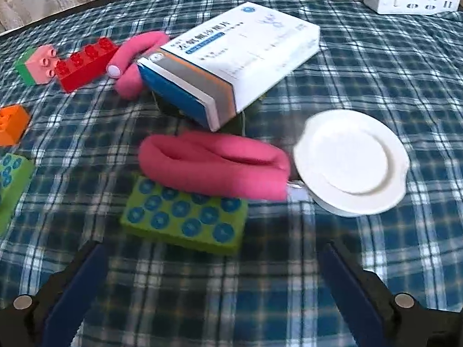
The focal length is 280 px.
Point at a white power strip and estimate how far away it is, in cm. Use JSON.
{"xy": [414, 1], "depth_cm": 24.9}
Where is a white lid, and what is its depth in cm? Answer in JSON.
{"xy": [351, 162], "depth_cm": 13.3}
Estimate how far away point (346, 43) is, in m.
0.225
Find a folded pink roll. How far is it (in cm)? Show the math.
Pixel: (214, 169)
Edges: (138, 155), (290, 173)
Size in pixels = √((290 − 138)² + (173 − 155)²) = 153 px
Real size ≈ 7.6 cm
Depth = focal length × real size ÷ size in pixels = 280 × 7.6 ÷ 153 = 13.9 cm
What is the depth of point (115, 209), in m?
0.154
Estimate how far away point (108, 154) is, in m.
0.179
